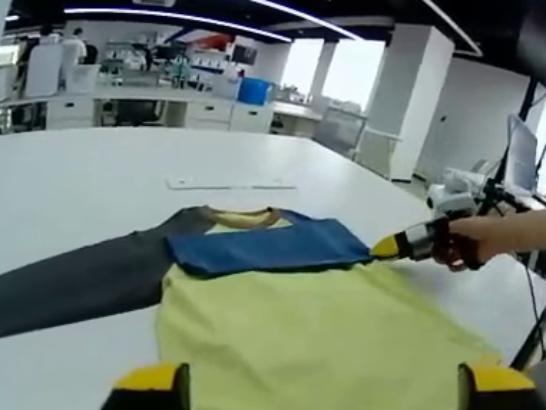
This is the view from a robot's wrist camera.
Which is at a greater distance from the camera, pixel (476, 131) or the thin pale strip at (230, 184)? Reply in plain English. -> Pixel (476, 131) is more distant.
Would pixel (262, 317) be more than 20 cm from the camera in this shot? -> Yes
Out of pixel (376, 370) and pixel (198, 390), which is closer in? Reply in plain English. -> Pixel (198, 390) is the nearer one.
Quick one: depth of pixel (295, 42)? Reply in plain English. -> I'd estimate 623.0 cm.
